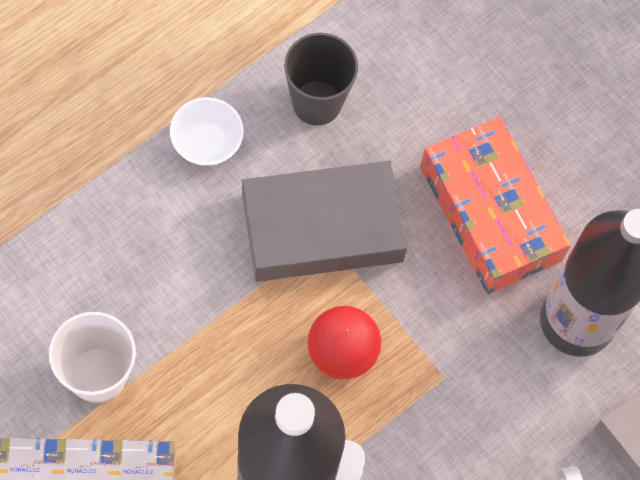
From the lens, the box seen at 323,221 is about 1.93 m away.
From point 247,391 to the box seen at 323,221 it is 0.21 m.
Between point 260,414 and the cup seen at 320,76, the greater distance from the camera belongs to the cup seen at 320,76.
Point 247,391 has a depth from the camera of 1.91 m.
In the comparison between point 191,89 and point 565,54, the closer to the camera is point 565,54.
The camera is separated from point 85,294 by 1.94 m.
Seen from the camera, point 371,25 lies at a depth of 2.07 m.
